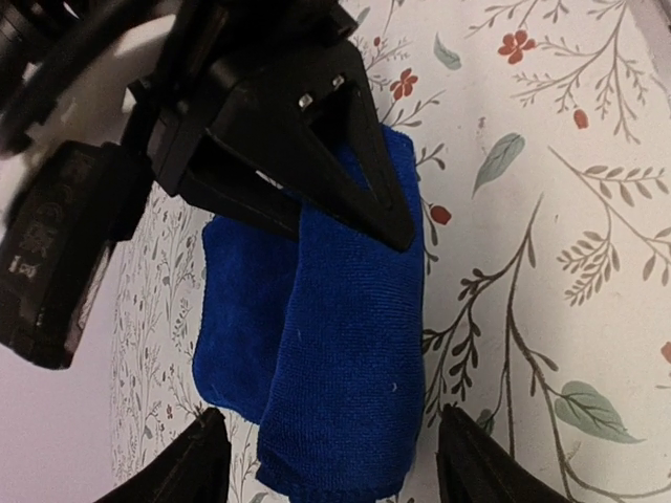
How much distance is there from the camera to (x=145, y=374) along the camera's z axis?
1.240 ft

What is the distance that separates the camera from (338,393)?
0.348ft

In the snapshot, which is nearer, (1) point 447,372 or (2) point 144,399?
(1) point 447,372

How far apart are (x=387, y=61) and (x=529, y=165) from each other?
11.0cm

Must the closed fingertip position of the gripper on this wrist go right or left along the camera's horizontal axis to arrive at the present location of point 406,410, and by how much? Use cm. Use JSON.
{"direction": "right", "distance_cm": 2.5}

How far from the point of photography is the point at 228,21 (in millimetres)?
78

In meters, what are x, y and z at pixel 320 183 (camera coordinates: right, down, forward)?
(-0.004, -0.019, 0.107)

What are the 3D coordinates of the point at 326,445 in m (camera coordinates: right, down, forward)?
(-0.002, 0.064, 0.102)

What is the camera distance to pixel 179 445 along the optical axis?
0.069 metres

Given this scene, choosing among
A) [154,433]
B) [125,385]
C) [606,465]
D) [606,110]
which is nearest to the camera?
[606,465]

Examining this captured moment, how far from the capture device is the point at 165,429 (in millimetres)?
312

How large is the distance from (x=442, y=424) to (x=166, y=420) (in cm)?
32.7

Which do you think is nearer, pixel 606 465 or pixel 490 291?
pixel 606 465

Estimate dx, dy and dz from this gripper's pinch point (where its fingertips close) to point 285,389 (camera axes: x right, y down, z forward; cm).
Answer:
(-1.5, -0.6, 1.5)

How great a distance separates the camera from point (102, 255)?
2.53 inches

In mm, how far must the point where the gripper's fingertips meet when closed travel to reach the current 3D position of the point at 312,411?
13

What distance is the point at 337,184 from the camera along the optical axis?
107 millimetres

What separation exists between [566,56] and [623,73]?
0.026 metres

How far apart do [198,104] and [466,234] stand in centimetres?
10.7

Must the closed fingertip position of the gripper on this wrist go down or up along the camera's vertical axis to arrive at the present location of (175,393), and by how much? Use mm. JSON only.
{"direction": "down", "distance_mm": 90}

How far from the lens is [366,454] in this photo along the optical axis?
10.3 cm

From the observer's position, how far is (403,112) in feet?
0.558

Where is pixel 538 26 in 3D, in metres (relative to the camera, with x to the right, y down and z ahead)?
(0.092, -0.098, 0.121)

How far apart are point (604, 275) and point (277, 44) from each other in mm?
128

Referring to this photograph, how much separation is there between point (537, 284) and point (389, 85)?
130 millimetres

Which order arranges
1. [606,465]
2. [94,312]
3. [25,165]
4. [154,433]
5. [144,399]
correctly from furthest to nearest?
[94,312] > [144,399] > [154,433] > [606,465] > [25,165]

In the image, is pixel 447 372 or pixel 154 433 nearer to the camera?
pixel 447 372
